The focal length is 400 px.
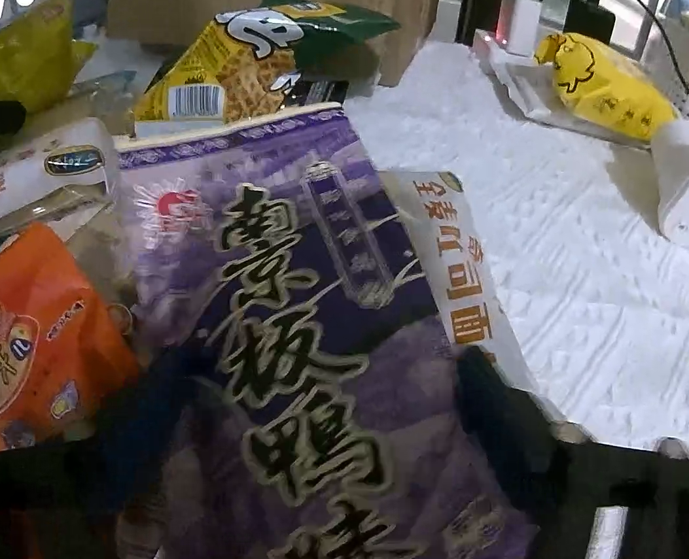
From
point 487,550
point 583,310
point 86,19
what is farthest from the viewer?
point 86,19

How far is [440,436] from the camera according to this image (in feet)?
0.31

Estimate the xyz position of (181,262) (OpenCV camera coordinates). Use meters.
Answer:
(-0.052, -0.005, 0.122)

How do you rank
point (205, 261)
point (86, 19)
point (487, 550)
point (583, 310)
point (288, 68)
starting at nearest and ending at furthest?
point (487, 550) < point (205, 261) < point (583, 310) < point (288, 68) < point (86, 19)

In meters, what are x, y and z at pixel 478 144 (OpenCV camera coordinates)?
(0.088, -0.085, 0.241)

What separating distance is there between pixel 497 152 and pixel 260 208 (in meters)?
0.18

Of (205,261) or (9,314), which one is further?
(205,261)

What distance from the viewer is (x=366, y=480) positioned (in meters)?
0.09

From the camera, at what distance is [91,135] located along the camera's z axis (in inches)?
5.66

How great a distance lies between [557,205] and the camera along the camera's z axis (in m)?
0.21

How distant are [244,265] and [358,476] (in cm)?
7.0

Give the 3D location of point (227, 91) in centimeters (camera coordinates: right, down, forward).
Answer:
(-5.4, -8.7, 16.8)

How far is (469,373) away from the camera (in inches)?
3.87

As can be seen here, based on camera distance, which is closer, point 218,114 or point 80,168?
point 80,168

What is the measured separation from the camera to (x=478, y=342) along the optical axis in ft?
0.38

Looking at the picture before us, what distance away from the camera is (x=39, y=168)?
0.13 meters

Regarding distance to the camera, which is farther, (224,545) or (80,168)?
(80,168)

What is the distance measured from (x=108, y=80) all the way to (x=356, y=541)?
300 mm

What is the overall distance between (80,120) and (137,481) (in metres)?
0.17

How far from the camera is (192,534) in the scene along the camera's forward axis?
0.265 ft

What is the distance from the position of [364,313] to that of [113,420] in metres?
0.07

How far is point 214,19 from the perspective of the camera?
0.536ft

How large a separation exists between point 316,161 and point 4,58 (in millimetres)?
181
